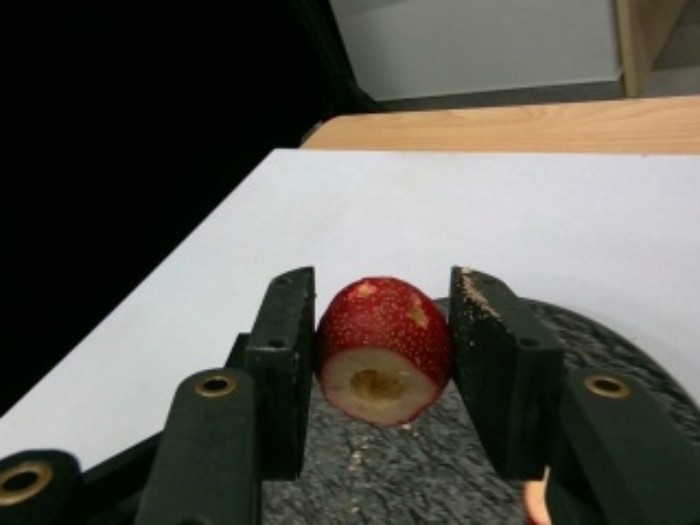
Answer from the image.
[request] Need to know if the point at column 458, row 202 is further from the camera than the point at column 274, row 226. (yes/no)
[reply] no
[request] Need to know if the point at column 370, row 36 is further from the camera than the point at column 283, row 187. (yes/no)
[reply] yes
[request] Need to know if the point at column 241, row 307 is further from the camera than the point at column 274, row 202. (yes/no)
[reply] no
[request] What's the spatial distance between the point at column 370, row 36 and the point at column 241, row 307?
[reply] About 181 cm, straight-line.
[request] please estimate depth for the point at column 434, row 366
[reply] 9 cm from the camera.
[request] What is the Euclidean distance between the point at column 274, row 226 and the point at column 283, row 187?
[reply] 7 cm
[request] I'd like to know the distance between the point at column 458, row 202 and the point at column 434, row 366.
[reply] They're about 29 cm apart.
